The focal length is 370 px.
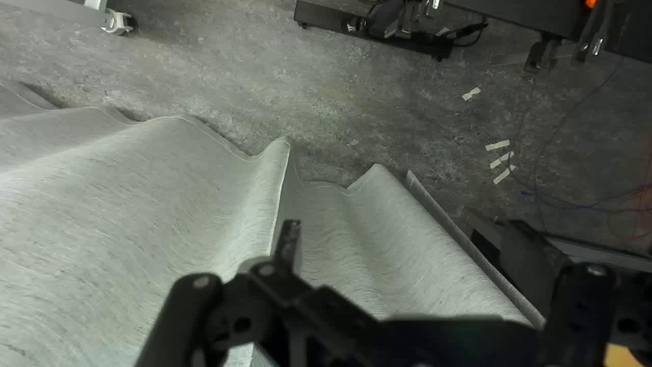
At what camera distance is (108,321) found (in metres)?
0.488

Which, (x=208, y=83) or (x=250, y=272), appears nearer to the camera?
(x=250, y=272)

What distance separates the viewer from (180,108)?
4.955 feet

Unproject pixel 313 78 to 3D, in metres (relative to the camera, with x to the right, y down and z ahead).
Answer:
(-0.059, -0.424, 1.501)

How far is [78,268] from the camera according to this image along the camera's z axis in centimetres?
52.1

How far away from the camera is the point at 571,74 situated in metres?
1.523

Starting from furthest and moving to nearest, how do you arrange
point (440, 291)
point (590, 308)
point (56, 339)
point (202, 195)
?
point (202, 195), point (440, 291), point (56, 339), point (590, 308)

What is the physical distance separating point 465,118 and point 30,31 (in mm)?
1736

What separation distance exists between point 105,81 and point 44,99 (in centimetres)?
25.3

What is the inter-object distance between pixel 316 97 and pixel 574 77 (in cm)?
105.6

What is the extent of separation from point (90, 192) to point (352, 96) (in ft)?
3.482

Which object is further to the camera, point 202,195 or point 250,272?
point 202,195

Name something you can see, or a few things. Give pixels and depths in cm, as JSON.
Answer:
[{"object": "floor", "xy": [244, 66], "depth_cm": 147.8}]

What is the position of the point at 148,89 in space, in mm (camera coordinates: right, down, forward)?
(-710, -377, 1485)

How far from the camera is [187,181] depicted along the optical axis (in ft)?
3.238

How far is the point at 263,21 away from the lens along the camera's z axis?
4.715ft

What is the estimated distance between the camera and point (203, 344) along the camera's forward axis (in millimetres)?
87

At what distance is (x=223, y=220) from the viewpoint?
929mm
